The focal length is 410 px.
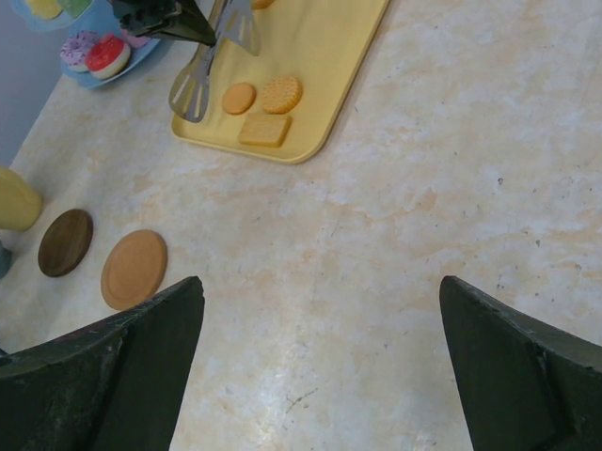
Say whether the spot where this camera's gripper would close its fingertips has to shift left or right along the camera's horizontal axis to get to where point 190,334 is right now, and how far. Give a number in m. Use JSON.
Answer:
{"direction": "left", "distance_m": 0.044}

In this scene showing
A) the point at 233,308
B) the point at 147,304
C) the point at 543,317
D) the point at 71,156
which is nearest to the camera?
the point at 147,304

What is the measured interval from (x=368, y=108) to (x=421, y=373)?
0.801 feet

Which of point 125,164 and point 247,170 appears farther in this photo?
point 125,164

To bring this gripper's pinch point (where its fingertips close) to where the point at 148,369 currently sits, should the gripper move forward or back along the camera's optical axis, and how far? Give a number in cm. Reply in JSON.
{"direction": "back", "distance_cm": 4.5}

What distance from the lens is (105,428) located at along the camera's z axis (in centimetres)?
8.5

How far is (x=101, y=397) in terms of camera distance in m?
0.083

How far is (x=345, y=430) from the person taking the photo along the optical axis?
0.959ft

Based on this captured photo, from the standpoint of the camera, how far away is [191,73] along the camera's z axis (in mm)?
479

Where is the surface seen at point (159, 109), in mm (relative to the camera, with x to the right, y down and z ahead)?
(-185, -153, 550)

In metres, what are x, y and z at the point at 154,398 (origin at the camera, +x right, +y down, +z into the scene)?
(-0.038, 0.045, 0.108)

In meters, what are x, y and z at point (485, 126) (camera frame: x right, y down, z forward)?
(0.153, -0.082, 0.325)

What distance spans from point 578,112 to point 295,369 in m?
0.299

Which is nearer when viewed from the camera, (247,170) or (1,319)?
(247,170)

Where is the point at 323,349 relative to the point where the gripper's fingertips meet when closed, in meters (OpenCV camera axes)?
(0.010, 0.078, 0.175)

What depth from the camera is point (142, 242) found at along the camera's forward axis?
462mm

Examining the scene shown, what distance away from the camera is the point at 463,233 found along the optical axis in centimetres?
30.3

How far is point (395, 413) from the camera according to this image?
0.920 ft

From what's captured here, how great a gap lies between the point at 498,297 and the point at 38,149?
0.692 metres

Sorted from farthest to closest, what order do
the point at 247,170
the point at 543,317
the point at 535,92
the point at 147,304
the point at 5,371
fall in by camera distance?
the point at 247,170 > the point at 535,92 > the point at 543,317 > the point at 147,304 > the point at 5,371

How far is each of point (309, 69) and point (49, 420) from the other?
0.426 meters

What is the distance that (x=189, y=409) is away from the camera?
14.25 inches

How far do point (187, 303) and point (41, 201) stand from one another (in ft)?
1.882

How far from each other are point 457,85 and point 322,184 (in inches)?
5.93

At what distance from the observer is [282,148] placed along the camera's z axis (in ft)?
1.370

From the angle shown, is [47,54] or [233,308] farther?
[47,54]

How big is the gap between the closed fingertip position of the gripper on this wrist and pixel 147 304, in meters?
0.061
